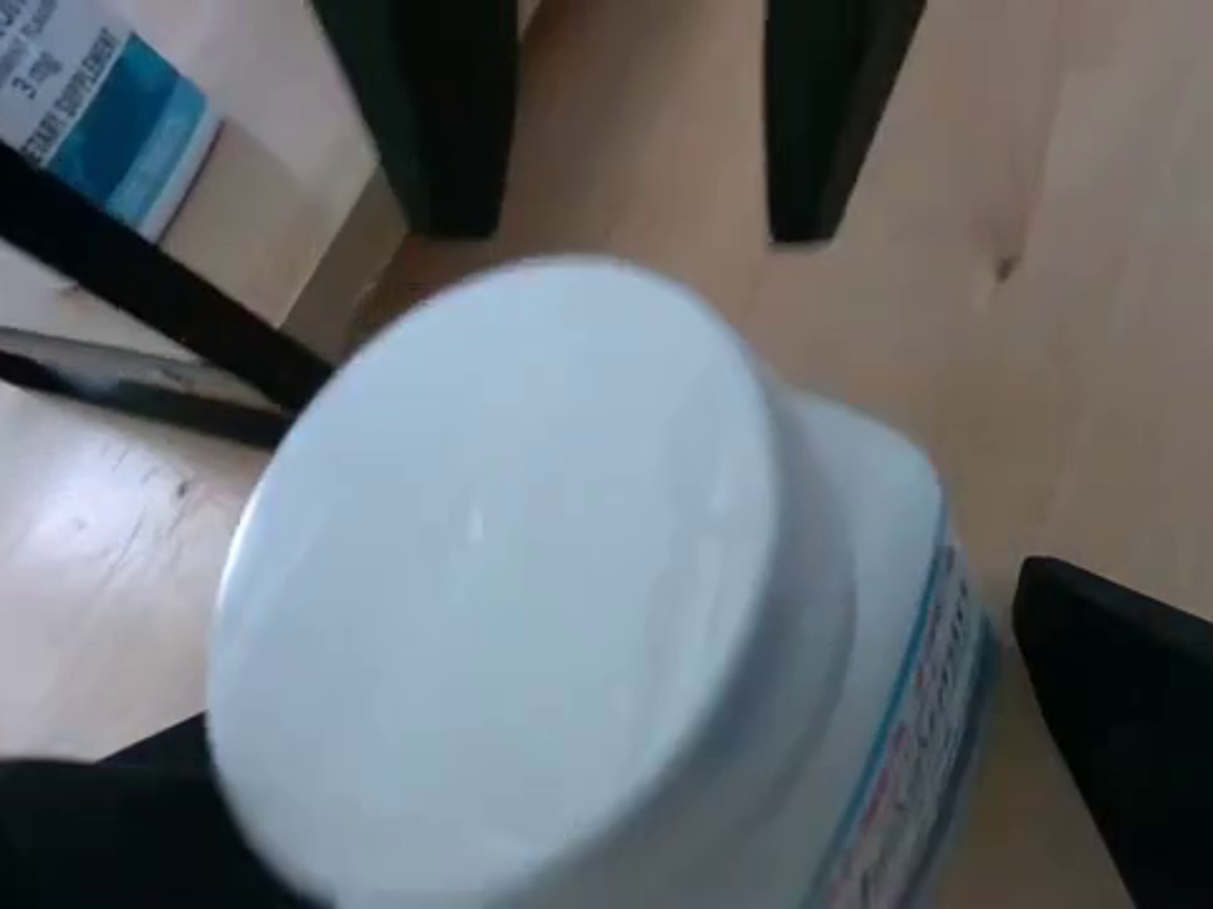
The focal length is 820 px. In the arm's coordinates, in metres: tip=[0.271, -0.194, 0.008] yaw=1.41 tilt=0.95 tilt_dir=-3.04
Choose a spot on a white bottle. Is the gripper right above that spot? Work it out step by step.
White bottle: at (597, 685)
Spot straight below the gripper: (767, 605)
Error right in the picture ≈ 0.005 m (measured parallel to the ground, though from here the point appears left of the landing spot)
Error up in the picture ≈ -0.029 m
Picture right, in the arm's axes = (cos(yaw), sin(yaw)) = (cos(1.41), sin(1.41)) = (0.160, 0.987)
Picture up, in the arm's axes = (-sin(yaw), cos(yaw)) = (-0.987, 0.160)
Move = error right · picture right + error up · picture up = 0.005 · (0.160, 0.987) + (-0.029) · (-0.987, 0.160) = (0.029, 0.000) m
Goal = tip + move = (0.271, -0.194) + (0.029, 0.000) = (0.300, -0.194) m
Length of the move = √(0.029² + 0.000²) = 0.029 m
Lined up (within 0.02 m)? 0.029 ≥ 0.02, so no
